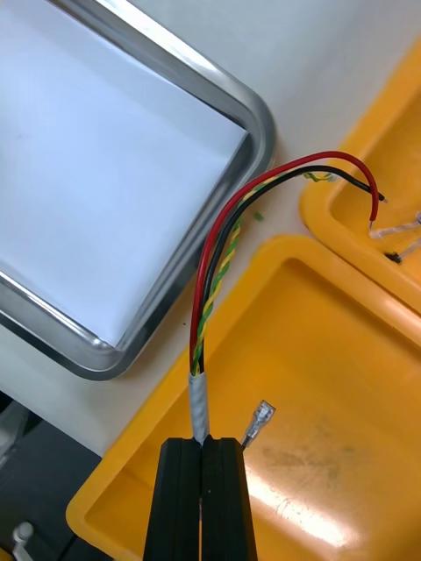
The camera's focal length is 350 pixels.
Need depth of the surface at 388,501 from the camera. Around 0.321 m.
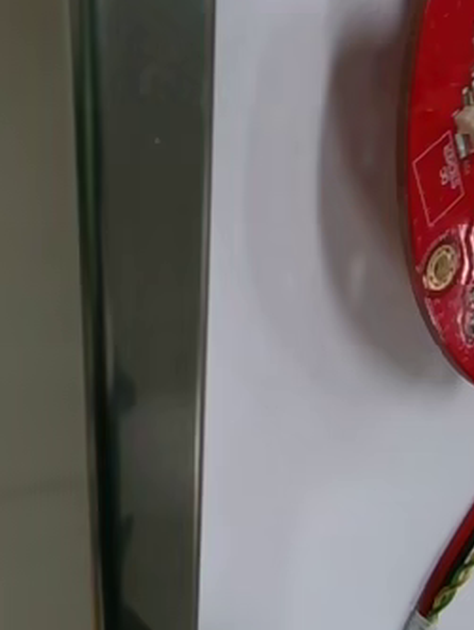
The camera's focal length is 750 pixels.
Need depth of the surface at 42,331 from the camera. Around 0.130 m.
